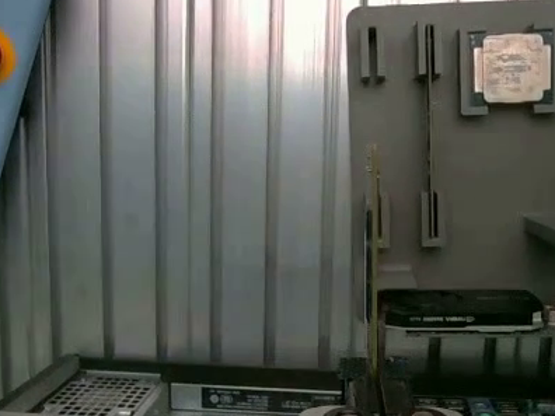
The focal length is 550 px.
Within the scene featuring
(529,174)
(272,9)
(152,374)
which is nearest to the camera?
(529,174)

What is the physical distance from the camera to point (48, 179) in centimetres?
41.4

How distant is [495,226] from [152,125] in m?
0.248

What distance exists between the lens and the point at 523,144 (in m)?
0.354

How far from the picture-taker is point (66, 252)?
16.46 inches

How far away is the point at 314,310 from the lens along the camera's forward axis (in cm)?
39.5

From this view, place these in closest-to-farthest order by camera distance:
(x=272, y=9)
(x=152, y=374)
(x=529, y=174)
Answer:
(x=529, y=174) < (x=272, y=9) < (x=152, y=374)

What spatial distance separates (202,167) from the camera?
1.302 feet

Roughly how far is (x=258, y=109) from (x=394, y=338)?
0.188 m

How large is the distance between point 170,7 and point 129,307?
0.706 ft

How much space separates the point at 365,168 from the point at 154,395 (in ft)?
0.683

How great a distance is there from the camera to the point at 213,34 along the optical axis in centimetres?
38.7

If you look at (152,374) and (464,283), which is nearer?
(464,283)

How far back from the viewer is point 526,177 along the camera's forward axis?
35.6 cm

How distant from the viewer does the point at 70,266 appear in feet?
1.374

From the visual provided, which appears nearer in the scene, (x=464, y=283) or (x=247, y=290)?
(x=464, y=283)

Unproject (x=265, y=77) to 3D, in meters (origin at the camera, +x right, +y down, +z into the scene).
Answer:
(-0.008, -0.090, 0.384)

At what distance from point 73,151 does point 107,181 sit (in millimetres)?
32

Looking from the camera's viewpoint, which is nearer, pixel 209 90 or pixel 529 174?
pixel 529 174

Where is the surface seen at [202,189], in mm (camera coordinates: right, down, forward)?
(-52, -13, 399)

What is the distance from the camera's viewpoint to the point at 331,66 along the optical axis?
0.377 m

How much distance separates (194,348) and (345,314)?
11.4cm

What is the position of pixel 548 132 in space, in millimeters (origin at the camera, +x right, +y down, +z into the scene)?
(181, -51, 351)
